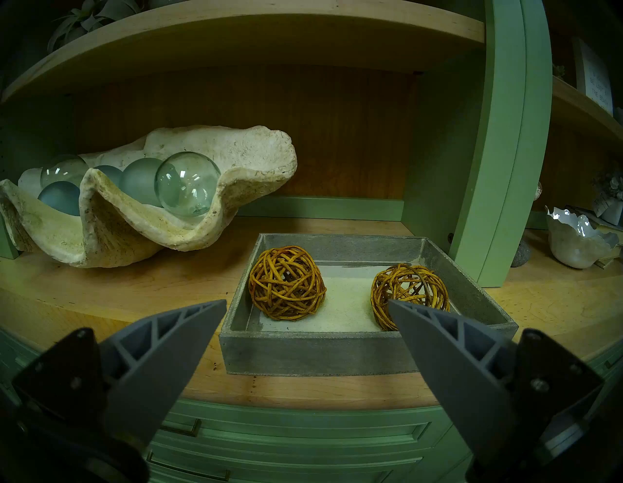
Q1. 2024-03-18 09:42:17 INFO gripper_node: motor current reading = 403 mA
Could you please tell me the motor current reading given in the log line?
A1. The motor current reading in the log line is 403 mA.

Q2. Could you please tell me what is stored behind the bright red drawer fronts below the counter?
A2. The drawer fronts are actually green rather than red, and they are closed, so their contents can't be seen.

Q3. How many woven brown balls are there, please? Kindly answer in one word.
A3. Two

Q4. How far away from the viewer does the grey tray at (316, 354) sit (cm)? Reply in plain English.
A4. Approximately 19.2 centimetres.

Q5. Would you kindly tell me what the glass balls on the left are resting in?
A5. The glass balls are resting in a large, pale, shell-shaped bowl.

